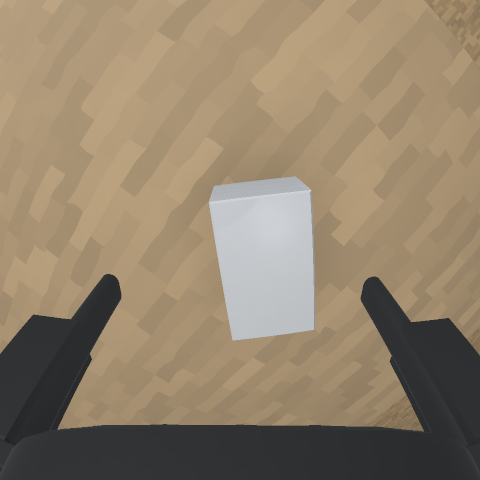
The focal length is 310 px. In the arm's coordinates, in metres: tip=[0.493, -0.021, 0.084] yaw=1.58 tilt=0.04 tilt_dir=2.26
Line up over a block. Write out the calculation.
Block: at (265, 255)
Going straight down, the gripper lands at: (238, 239)
Offset right in the image ~ 0.014 m
Offset up in the image ~ -0.008 m
Image right, in the arm's axes = (cos(yaw), sin(yaw)) = (cos(1.58), sin(1.58)) = (-0.009, 1.000)
Image up, in the arm's axes = (-sin(yaw), cos(yaw)) = (-1.000, -0.009)
Move = offset right * image right + offset up * image up = 0.014 * (-0.009, 1.000) + (-0.008) * (-1.000, -0.009) = (0.008, 0.014) m
Target = tip + move = (0.493, -0.021) + (0.008, 0.014) = (0.501, -0.007) m
Length of the move = sqrt(0.008**2 + 0.014**2) = 0.016 m
Lined up already (within 0.02 m)? 0.016 < 0.02, so yes
